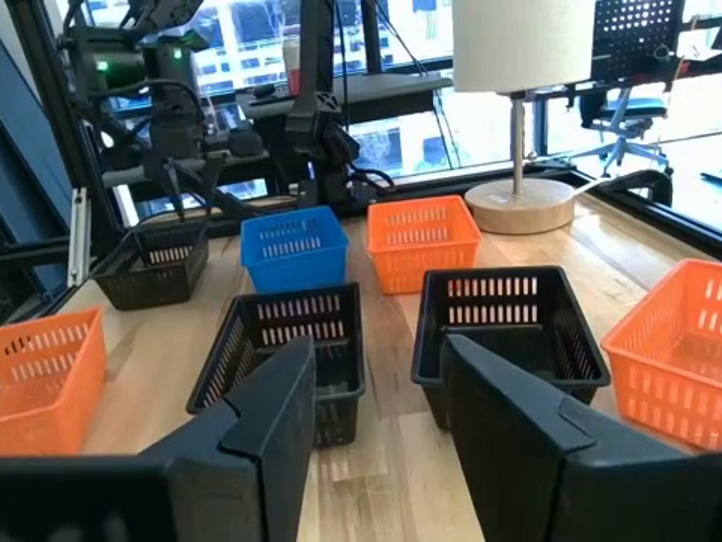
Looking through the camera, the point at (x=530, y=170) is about 32.2 inches away.
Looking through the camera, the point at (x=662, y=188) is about 26.2 inches away.
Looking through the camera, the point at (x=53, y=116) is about 25.7 inches away.
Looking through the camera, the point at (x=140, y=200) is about 33.7 inches away.
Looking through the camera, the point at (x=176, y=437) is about 2.4 inches away.
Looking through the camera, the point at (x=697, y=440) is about 11.5 inches away.
